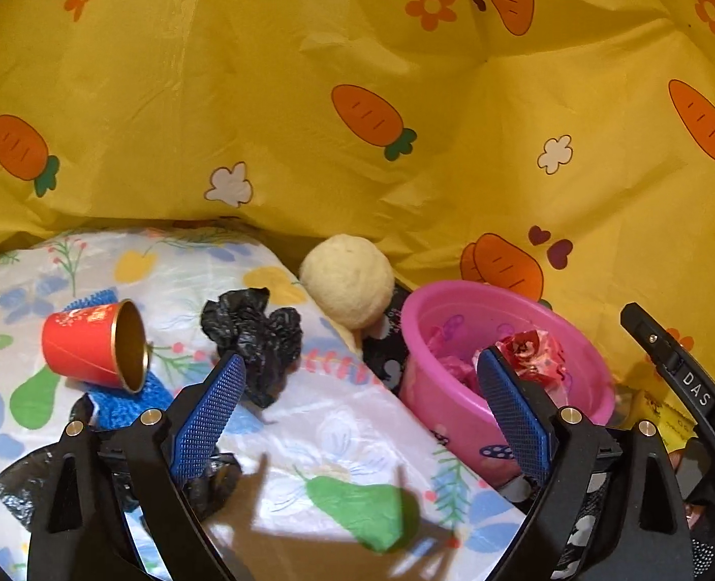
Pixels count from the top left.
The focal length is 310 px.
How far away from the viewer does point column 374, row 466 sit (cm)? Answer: approx. 21.2 cm
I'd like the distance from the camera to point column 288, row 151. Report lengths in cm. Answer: approx. 39.7 cm
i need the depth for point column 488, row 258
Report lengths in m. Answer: approx. 0.482 m
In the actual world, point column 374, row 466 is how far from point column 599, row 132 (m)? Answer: approx. 0.496 m
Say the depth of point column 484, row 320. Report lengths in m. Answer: approx. 0.381 m
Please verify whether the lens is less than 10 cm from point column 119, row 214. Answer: no
